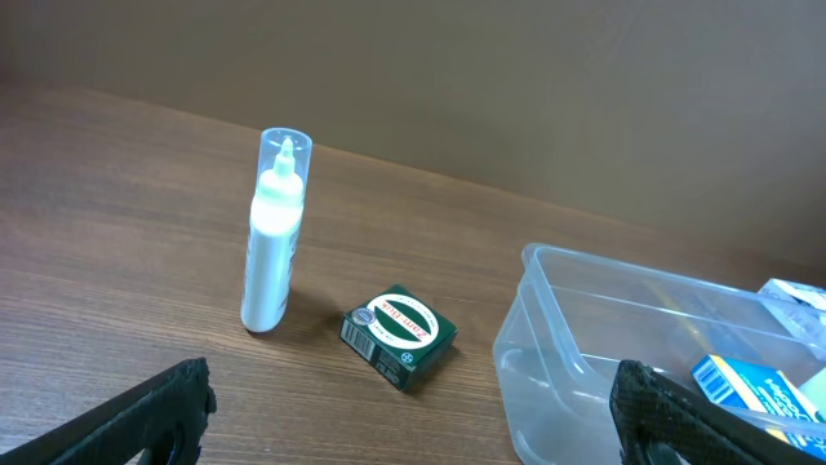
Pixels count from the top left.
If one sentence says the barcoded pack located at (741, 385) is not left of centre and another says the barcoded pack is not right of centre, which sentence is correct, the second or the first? The first
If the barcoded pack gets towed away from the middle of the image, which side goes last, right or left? Left
